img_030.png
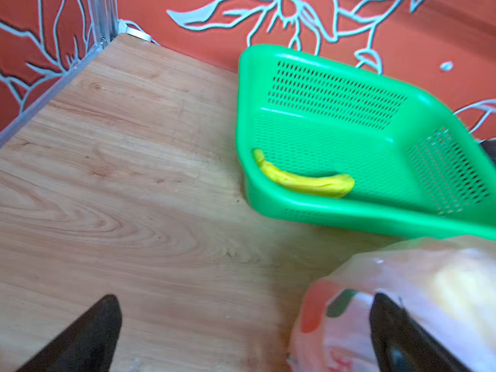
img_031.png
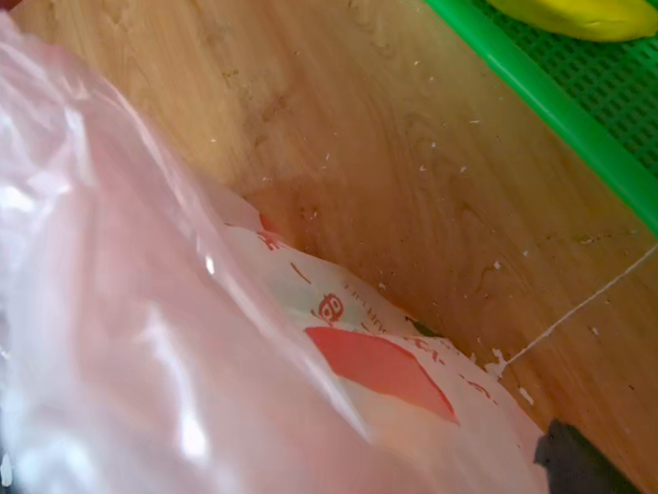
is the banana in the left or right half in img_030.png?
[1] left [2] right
2
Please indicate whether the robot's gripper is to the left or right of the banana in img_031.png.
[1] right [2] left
2
